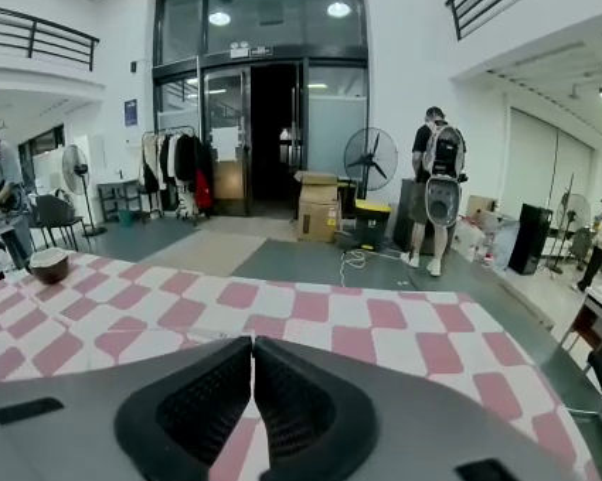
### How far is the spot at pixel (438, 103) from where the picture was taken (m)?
2.62

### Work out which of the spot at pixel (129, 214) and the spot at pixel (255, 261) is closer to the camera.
spot at pixel (255, 261)

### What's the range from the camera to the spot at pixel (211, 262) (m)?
2.08

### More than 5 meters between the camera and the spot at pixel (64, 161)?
No.

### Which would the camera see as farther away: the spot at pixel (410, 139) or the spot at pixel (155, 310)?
spot at pixel (410, 139)

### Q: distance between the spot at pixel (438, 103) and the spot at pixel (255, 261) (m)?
3.32

